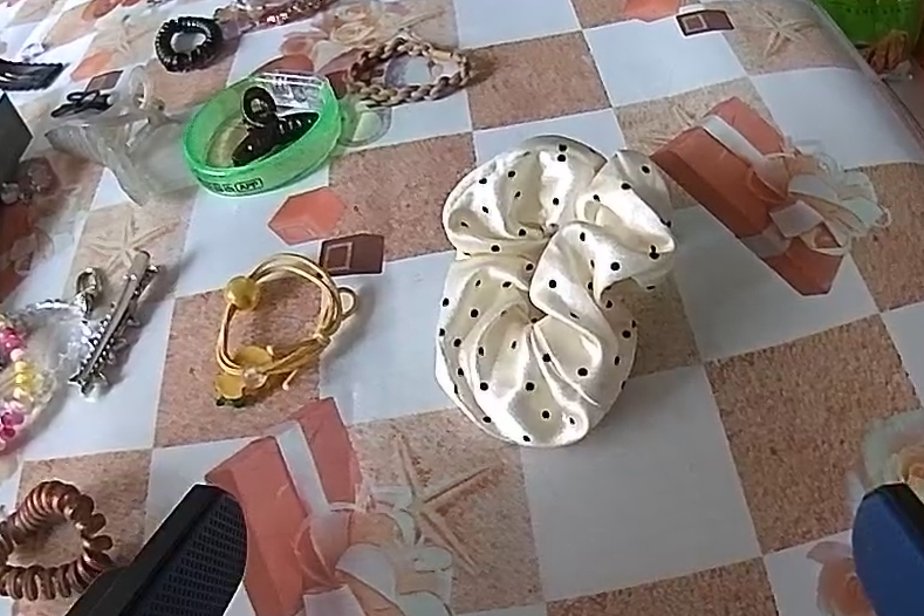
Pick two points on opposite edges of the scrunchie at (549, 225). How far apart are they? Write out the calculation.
Physical size ≈ 9.3 cm
Opposite edges: (548, 445), (563, 138)
Apparent size = sqrt((563 - 548)^2 + (445 - 138)^2) = 307 px
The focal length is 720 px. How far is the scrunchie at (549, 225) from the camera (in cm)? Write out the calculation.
Depth = focal length * physical size / apparent size = 720 * 9.3 / 307 = 21.8 cm
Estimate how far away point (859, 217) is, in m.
0.252
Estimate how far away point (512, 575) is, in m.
0.190
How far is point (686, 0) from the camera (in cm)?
35.0
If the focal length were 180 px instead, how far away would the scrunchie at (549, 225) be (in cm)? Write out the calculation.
Depth = focal length * physical size / apparent size = 180 * 9.3 / 307 = 5.5 cm
